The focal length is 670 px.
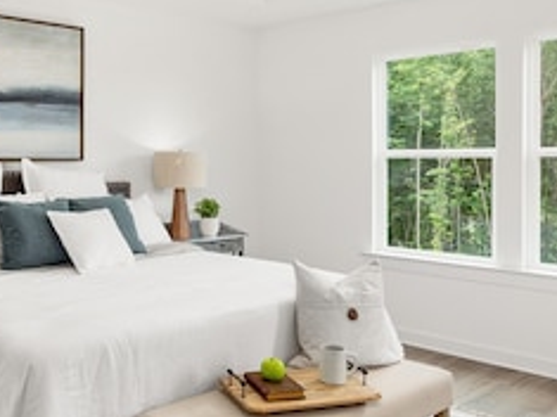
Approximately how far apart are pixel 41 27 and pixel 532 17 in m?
2.99

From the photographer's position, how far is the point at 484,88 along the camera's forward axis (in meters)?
4.67

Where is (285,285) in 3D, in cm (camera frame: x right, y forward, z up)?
(0, 301, -33)

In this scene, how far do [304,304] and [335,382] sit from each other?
1.46 feet

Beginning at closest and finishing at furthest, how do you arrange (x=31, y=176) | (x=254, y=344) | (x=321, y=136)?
(x=254, y=344) < (x=31, y=176) < (x=321, y=136)

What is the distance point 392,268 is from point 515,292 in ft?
2.67

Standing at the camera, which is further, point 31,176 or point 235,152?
point 235,152

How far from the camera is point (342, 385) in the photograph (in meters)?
2.36

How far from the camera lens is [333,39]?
516 centimetres

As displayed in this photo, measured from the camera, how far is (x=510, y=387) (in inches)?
163

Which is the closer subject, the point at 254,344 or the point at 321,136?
the point at 254,344

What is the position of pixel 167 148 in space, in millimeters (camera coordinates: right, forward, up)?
(-856, 4920, 455)

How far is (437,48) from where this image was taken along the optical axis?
4.75m

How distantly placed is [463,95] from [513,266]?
3.78 ft

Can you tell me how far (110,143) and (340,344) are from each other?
248cm

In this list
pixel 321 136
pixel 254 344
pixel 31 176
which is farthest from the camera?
pixel 321 136

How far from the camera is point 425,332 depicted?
488cm

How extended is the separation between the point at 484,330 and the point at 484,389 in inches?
24.6

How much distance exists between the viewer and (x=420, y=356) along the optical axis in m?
4.69

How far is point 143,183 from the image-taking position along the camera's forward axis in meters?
4.73

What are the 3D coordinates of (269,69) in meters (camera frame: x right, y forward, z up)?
(-0.12, 5.56, 1.15)

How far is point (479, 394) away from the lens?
13.1 ft
